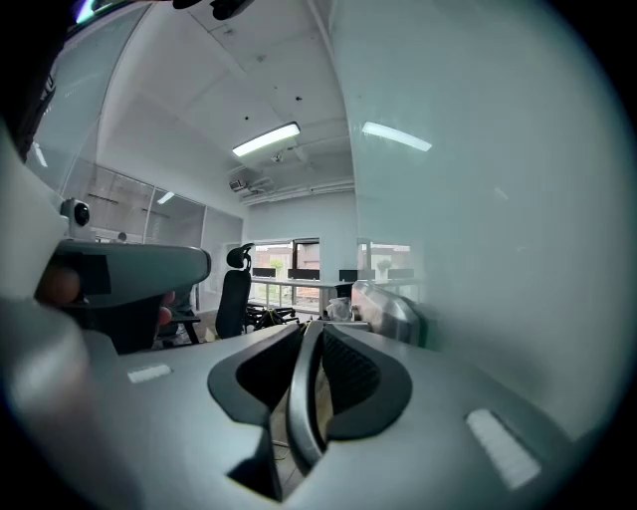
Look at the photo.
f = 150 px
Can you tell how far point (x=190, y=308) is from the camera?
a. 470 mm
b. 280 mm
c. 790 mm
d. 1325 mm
d

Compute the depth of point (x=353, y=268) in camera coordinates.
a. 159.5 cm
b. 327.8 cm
b

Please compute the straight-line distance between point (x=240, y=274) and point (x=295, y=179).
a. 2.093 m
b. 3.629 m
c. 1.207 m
b

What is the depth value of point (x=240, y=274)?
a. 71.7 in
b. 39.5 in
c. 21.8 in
b

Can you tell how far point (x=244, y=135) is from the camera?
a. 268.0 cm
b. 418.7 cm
a

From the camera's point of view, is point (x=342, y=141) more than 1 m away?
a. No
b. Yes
b

